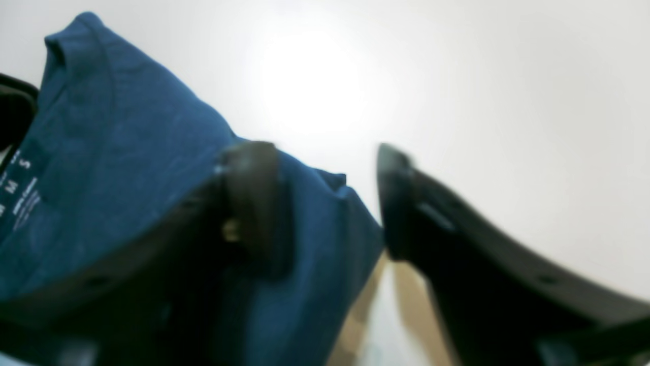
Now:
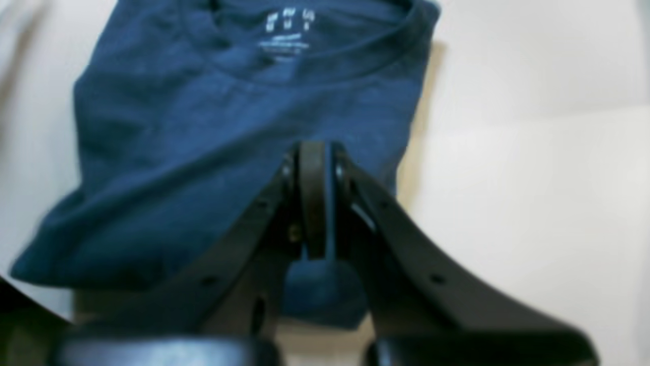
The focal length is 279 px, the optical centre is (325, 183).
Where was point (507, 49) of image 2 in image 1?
out of view
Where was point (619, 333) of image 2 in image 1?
out of view
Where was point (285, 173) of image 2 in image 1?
moved
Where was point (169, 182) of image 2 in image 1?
out of view
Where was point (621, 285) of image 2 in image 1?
out of view
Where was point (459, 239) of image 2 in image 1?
out of view
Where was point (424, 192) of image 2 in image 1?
out of view
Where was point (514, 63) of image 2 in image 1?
out of view
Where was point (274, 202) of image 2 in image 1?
on the gripper
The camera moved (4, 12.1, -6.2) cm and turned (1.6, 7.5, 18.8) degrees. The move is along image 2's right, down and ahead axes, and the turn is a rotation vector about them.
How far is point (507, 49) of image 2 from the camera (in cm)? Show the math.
In image 1: out of view, so can't triangulate
Depth ≈ 21.5 cm
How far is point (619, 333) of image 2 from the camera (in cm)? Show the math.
In image 1: out of view, so can't triangulate
Depth ≈ 16.8 cm
